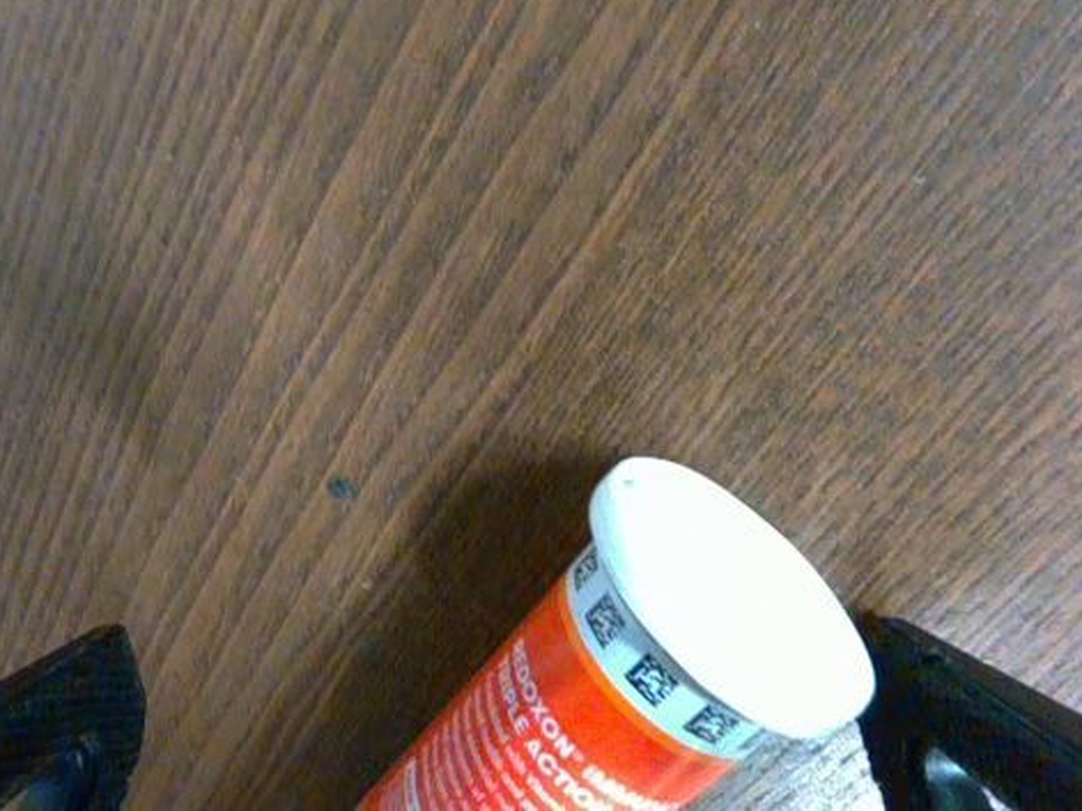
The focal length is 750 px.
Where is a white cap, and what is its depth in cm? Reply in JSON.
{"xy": [731, 603], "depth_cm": 7.5}
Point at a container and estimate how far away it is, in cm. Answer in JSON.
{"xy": [685, 651], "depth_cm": 7.0}
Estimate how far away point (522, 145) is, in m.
0.094
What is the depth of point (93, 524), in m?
0.132
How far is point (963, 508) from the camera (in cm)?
9.3
